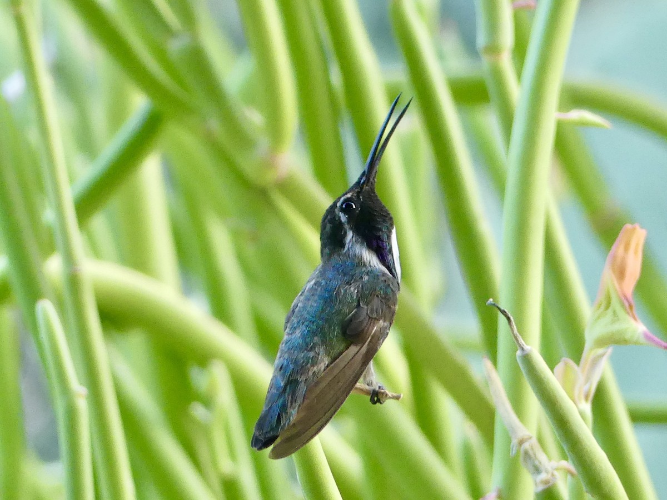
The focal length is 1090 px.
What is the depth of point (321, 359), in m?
0.240
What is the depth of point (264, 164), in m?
0.310
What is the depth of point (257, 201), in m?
0.319
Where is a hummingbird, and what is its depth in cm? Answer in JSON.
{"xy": [336, 315], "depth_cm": 24.5}
